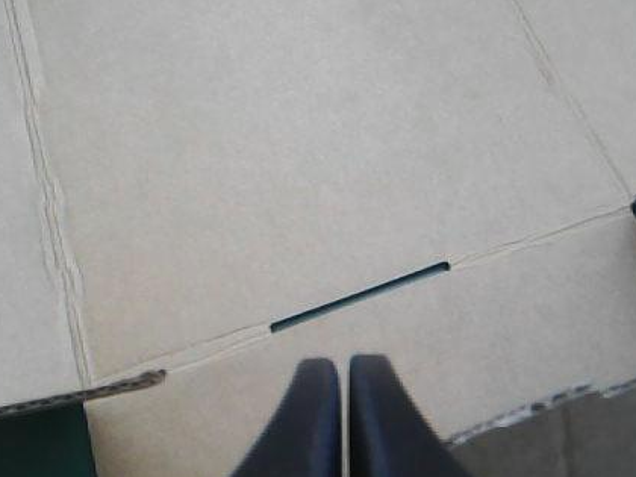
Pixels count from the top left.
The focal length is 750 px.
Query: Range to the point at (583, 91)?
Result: Around 25.3 centimetres.
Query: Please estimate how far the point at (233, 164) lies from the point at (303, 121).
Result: Around 2.8 centimetres.
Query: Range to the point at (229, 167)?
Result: 25.6 centimetres.
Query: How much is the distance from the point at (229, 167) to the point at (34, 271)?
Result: ~7.2 centimetres
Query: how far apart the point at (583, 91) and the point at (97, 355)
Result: Somewhere around 18.2 centimetres.
